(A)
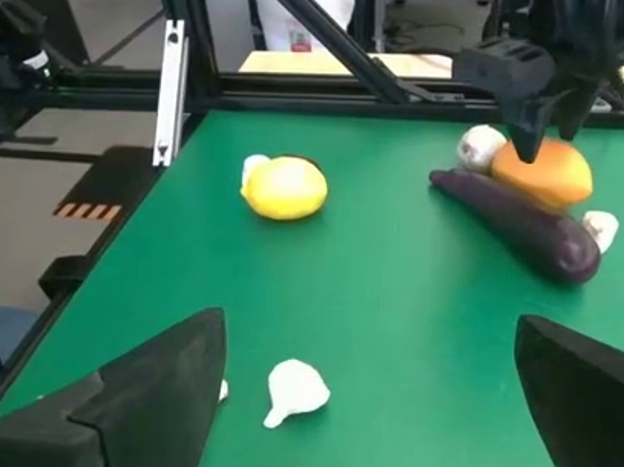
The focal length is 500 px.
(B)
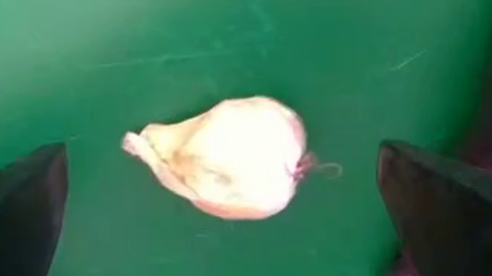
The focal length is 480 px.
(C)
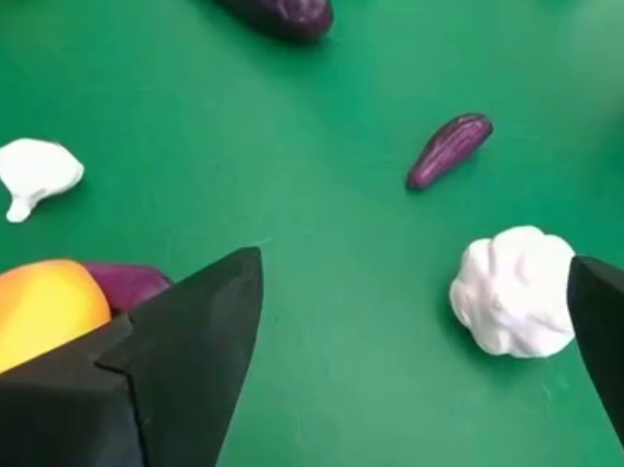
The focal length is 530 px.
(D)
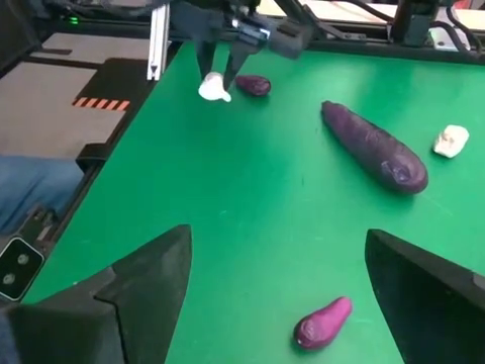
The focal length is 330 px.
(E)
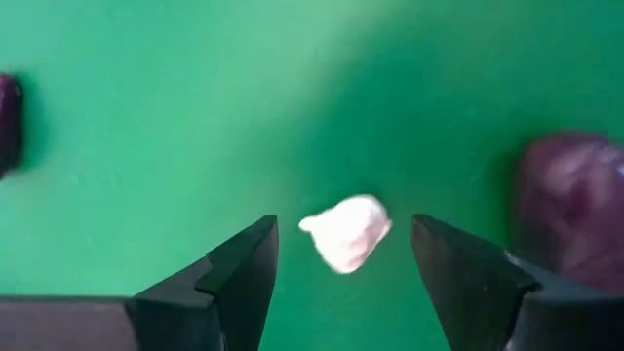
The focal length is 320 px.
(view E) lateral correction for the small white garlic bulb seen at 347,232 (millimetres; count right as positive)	+3
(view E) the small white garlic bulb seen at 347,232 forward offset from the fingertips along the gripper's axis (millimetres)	19
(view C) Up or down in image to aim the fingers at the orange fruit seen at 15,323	down
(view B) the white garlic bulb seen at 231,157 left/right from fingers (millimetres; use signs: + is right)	+8
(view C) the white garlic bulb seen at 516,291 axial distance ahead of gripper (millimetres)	88
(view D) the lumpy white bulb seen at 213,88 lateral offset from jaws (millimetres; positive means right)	-56
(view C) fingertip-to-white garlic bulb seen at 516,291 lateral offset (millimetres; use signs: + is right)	+48
